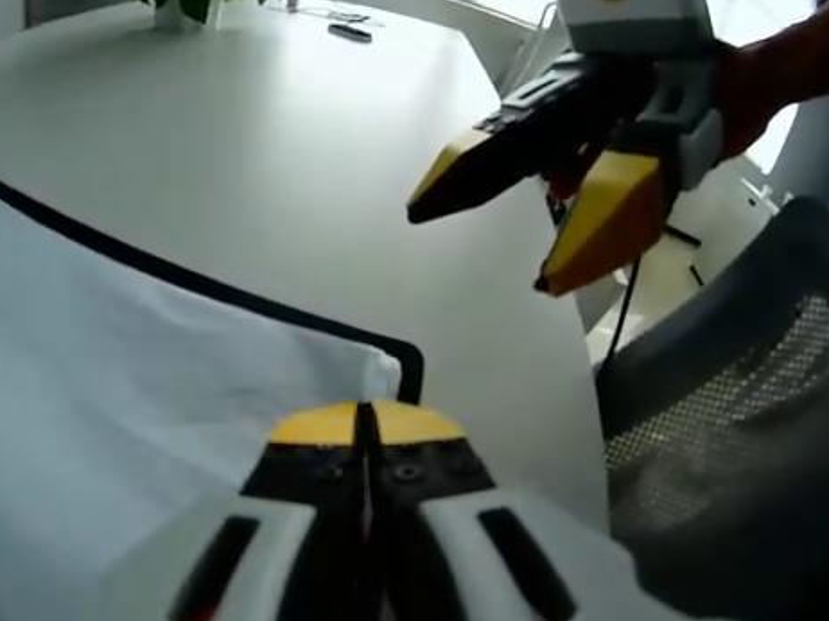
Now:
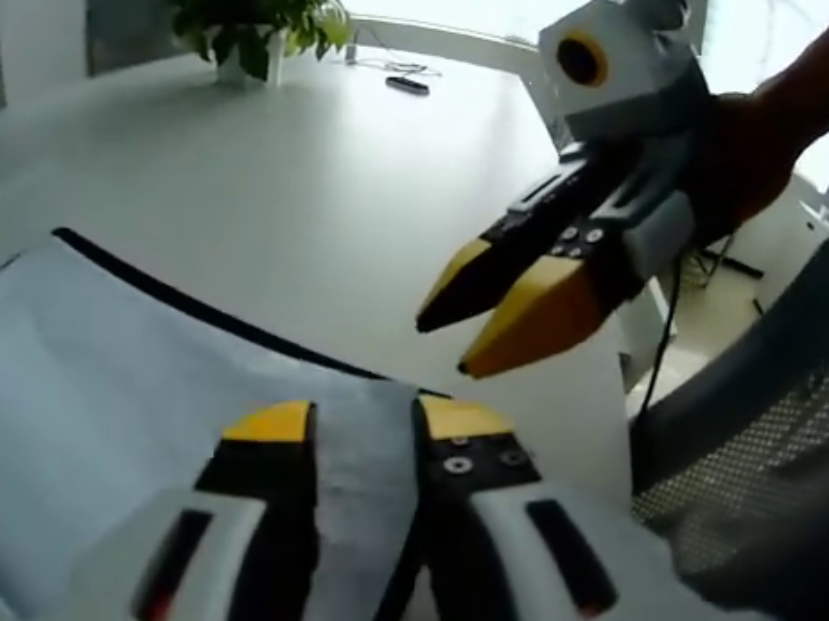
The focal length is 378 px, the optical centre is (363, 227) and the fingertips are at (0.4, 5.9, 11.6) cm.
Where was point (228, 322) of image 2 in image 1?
[166, 269]
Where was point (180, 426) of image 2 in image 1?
[116, 393]
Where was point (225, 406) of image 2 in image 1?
[164, 365]
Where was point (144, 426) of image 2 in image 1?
[78, 394]
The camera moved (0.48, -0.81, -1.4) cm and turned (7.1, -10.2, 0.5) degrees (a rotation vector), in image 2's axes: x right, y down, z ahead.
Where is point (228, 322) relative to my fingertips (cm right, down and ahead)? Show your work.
Match in image 1: (166, 269)
Lens distortion: too large to triangulate
Estimated depth ≈ 19.0 cm
Right of the camera ≈ -7.2 cm
Down from the camera ≈ 5.1 cm
From the fingertips = (right, down, depth) − fingertips = (-7.2, 5.1, 19.0) − (0.4, 5.9, 11.6) = (-7.6, -0.8, 7.4) cm
Would the fingertips close on that exact spot? no
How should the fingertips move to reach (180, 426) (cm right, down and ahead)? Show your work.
Match in image 1: (116, 393)
Lens distortion: too large to triangulate
Estimated depth ≈ 12.7 cm
Right of the camera ≈ -7.6 cm
Down from the camera ≈ 8.2 cm
From the fingertips = (right, down, depth) − fingertips = (-7.6, 8.2, 12.7) − (0.4, 5.9, 11.6) = (-8.0, 2.3, 1.1) cm
Would the fingertips close on that exact spot? no
